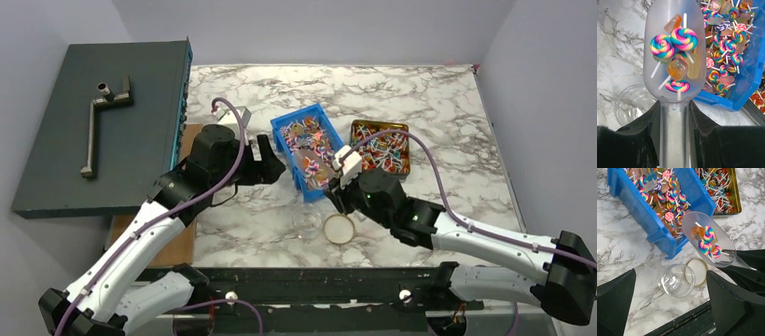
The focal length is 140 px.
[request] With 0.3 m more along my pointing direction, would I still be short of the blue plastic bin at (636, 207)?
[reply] no
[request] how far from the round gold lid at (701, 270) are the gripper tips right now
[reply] 0.298 m
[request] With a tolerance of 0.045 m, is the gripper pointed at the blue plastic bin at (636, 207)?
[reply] no
